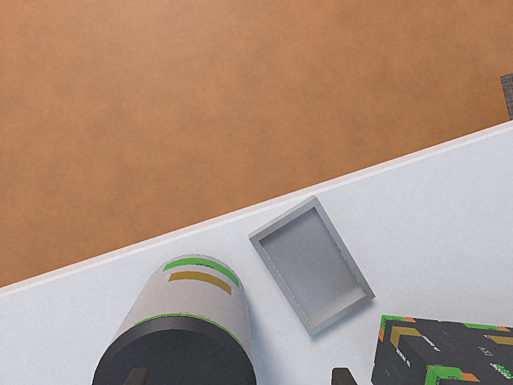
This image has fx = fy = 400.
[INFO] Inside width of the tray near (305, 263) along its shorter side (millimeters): 45
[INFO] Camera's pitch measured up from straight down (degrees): 8
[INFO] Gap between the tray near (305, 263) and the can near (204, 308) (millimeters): 21
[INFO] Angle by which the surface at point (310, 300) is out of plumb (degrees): 90
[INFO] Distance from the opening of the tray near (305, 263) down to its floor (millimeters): 8
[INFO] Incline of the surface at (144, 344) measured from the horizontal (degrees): 0
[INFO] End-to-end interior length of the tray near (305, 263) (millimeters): 74
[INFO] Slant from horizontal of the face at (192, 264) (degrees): 90
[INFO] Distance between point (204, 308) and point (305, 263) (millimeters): 110
